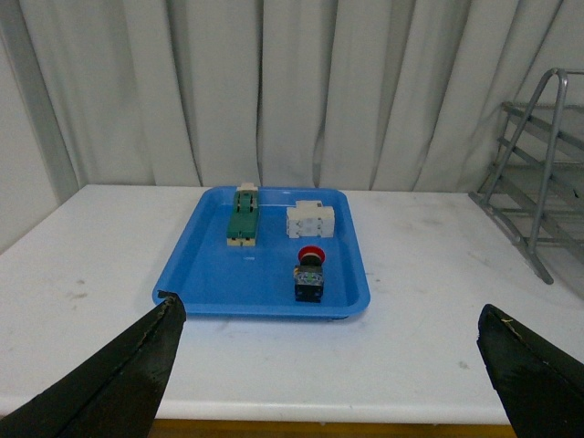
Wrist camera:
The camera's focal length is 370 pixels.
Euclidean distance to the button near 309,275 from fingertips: 36.6 cm
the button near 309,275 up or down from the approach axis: down
